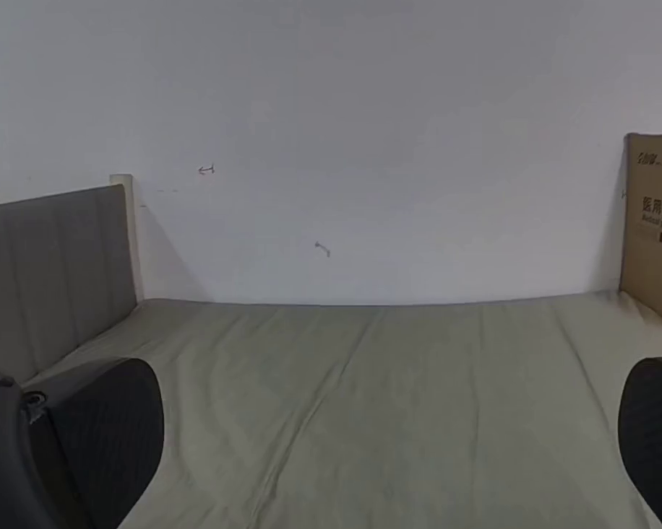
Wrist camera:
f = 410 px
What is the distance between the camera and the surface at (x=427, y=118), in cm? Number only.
102.9
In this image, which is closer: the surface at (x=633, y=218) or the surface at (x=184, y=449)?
surface at (x=184, y=449)
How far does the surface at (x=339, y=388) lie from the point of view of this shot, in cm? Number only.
76.9
